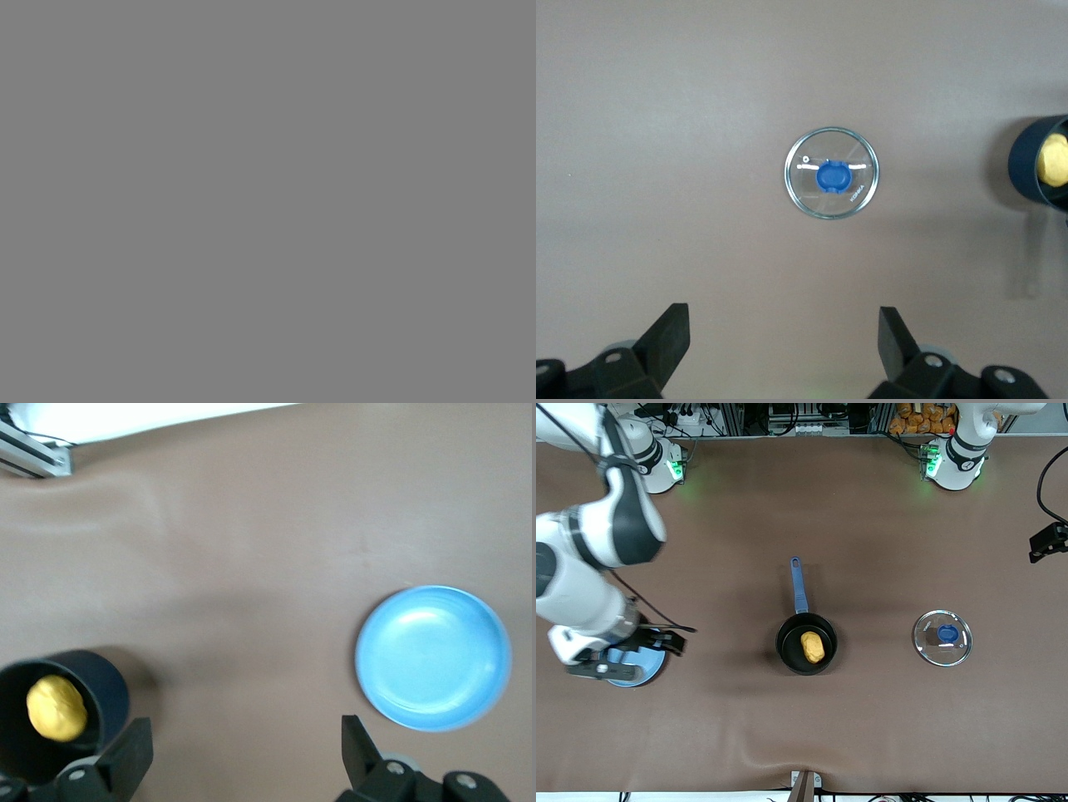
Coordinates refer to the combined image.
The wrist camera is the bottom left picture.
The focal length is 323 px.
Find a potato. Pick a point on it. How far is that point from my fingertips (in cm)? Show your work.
Where the fingertips would meet: pixel (246, 720), depth ≈ 16.4 cm
Potato: pixel (57, 709), depth ≈ 43.7 cm
Ahead = object depth - fingertip depth = 43.7 - 16.4 = 27.3 cm
Right of the fingertips ≈ -27.9 cm
Down from the fingertips ≈ 8.5 cm
Total distance = √(ahead² + right² + down²) = √(27.3² + (-27.9)² + 8.5²) = 39.9 cm
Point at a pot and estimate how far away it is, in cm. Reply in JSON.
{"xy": [108, 693], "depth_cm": 42.7}
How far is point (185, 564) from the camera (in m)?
0.46
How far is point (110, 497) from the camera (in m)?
0.46
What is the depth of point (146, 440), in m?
0.46
